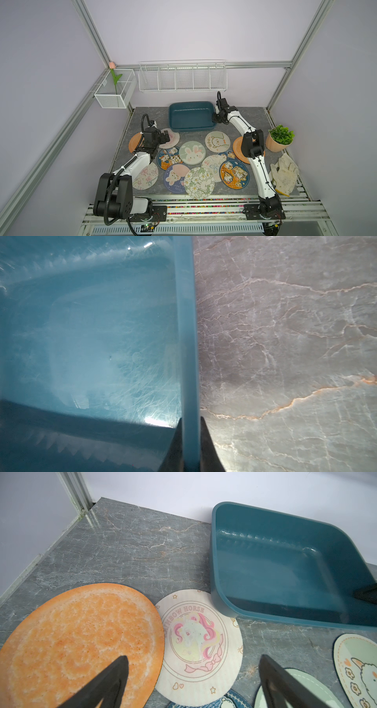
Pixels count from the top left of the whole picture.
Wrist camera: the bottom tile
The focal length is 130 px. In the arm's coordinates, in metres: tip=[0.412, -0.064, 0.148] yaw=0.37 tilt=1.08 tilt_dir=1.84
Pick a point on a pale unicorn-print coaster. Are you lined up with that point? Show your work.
Pale unicorn-print coaster: at (195, 641)
Where the gripper would land, going straight down: (174, 674)
Gap right in the picture ≈ 0.034 m
Gap up in the picture ≈ 0.047 m
Picture right, in the arm's axes = (cos(yaw), sin(yaw)) = (cos(0.37), sin(0.37)) = (0.932, 0.362)
Picture up, in the arm's axes = (-sin(yaw), cos(yaw)) = (-0.362, 0.932)
Move = gap right × picture right + gap up × picture up = 0.034 × (0.932, 0.362) + 0.047 × (-0.362, 0.932) = (0.015, 0.056) m
Target = tip + move = (0.412, -0.064) + (0.015, 0.056) = (0.427, -0.008) m
Length of the move = √(0.015² + 0.056²) = 0.058 m
Lined up (within 0.02 m)? 0.058 ≥ 0.02, so no
